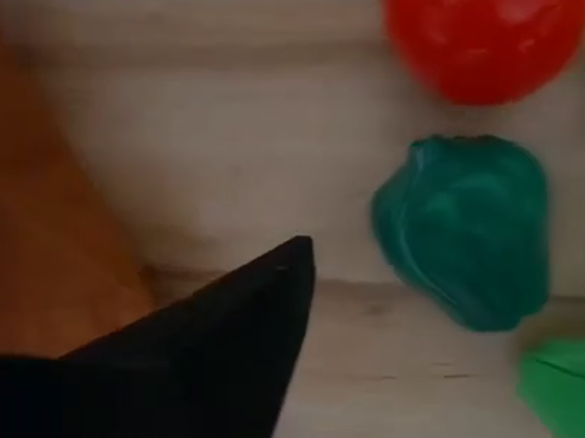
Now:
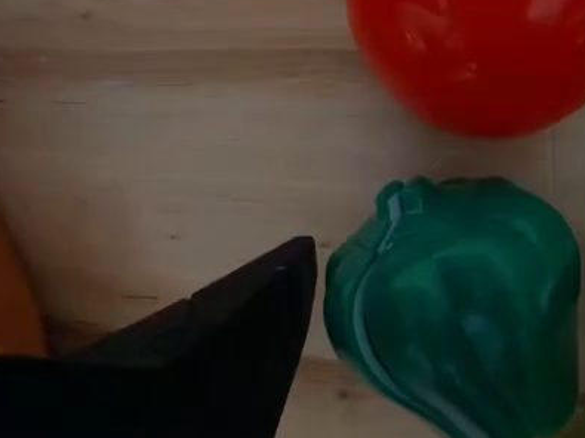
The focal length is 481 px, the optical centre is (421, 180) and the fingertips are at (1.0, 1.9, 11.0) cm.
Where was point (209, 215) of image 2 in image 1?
[266, 174]
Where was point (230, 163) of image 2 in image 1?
[281, 132]
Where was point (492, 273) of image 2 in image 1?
[491, 197]
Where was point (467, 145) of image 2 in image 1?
[465, 112]
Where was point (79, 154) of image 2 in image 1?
[154, 129]
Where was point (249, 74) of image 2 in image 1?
[292, 62]
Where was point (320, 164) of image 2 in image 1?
[353, 130]
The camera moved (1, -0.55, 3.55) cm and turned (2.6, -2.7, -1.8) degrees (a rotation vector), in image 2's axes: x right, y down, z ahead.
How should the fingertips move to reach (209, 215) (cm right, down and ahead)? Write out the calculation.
Same point in image 1: (266, 174)
Lens distortion: small
Without the rotation = (266, 174) rotated by (-2.6, 2.7, 1.8) degrees = (291, 191)
Disparity in x = 291 - 209 = 82 px
Pixels from centre = 291 - 421 = -130 px
Depth = (focal length · move right - pixels from centre · move ahead) / disparity = (481 · 1 - (-130) · 3.55) / 82 = (481 - (-461.5)) / 82 = 942.5 / 82 = 11.5 cm
Right of the camera = (x - centre x) · depth / focal length = (209 - 421) · 11.5 / 481 = -5.1 cm
Down from the camera = (y - centre y) · depth / focal length = (215 - 180) · 11.5 / 481 = 0.8 cm
From the fingertips = (right, down, depth) - fingertips = (-5.1, 0.8, 11.5) - (1.0, 1.9, 11.0) = (-6.1, -1.1, 0.5) cm
If I closed now, would that point be between the fingertips? no
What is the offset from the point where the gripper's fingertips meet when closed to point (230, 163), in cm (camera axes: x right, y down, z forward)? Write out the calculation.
Same point in image 1: (281, 132)
Lens distortion: small
Without the rotation = (281, 132) rotated by (-2.6, 2.7, 1.8) degrees = (307, 150)
Disparity in x = 307 - 230 = 77 px
Pixels from centre = 307 - 421 = -114 px
Depth = (focal length · move right - pixels from centre · move ahead) / disparity = (481 · 1 - (-114) · 3.55) / 77 = (481 - (-404.7)) / 77 = 885.7 / 77 = 11.5 cm
Right of the camera = (x - centre x) · depth / focal length = (230 - 421) · 11.5 / 481 = -4.6 cm
Down from the camera = (y - centre y) · depth / focal length = (163 - 180) · 11.5 / 481 = -0.4 cm
From the fingertips = (right, down, depth) - fingertips = (-4.6, -0.4, 11.5) - (1.0, 1.9, 11.0) = (-5.6, -2.3, 0.5) cm
If I closed now, would that point be between the fingertips? no
